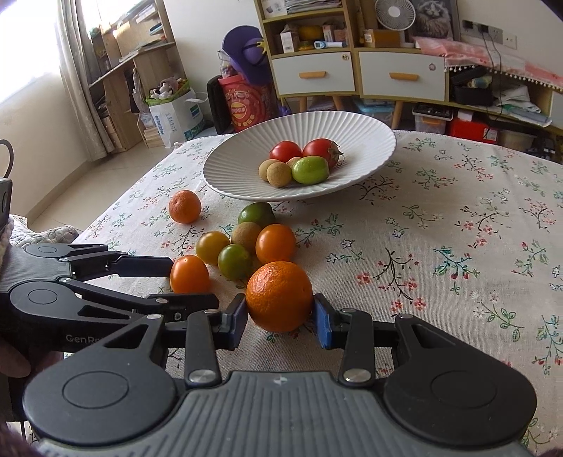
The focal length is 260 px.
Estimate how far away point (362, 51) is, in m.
0.795
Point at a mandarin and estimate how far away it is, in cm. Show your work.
Position in the image: (278, 296)
Endpoints: (277, 261), (281, 332)
Apparent size = √((281 − 277)² + (332 − 261)²) = 71 px
True size ≈ 3.6 cm
Depth = focal length × true size ÷ apparent size = 260 × 3.6 ÷ 71 = 13.2 cm
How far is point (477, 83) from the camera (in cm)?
64.7
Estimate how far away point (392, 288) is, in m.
0.166
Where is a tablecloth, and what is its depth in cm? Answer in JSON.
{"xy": [439, 246], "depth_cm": 17.8}
